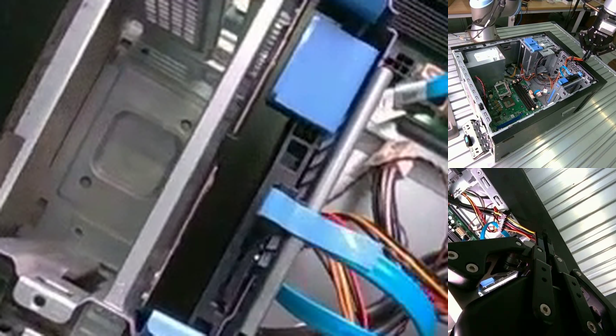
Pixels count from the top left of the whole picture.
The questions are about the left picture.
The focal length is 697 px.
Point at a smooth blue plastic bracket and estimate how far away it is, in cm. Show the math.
Position in the image: (331, 71)
Edge pixels: (301, 118), (346, 32)
Size in the image = sqrt((346 - 301)**2 + (118 - 32)**2) = 97 px
True size ~ 2.6 cm
Distance = focal length * true size / size in the image = 697 * 2.6 / 97 = 18.7 cm
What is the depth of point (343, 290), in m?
0.29
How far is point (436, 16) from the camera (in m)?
0.32
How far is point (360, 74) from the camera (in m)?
0.19
